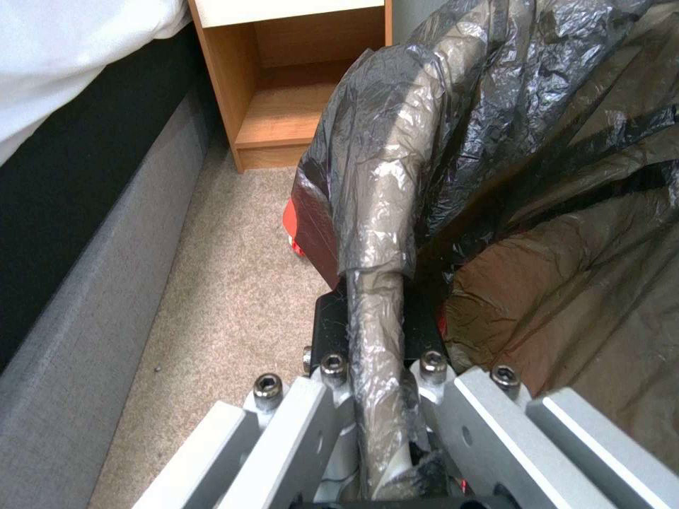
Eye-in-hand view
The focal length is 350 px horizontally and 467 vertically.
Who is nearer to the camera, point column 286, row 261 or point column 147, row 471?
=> Point column 147, row 471 is nearer the lens.
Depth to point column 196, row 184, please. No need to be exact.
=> Roughly 84 centimetres.
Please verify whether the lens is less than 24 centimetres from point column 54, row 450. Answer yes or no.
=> No
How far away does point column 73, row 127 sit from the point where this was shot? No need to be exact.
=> 46 centimetres from the camera.
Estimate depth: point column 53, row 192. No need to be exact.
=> Maybe 44 centimetres.
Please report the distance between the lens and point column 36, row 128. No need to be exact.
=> Its depth is about 40 centimetres.
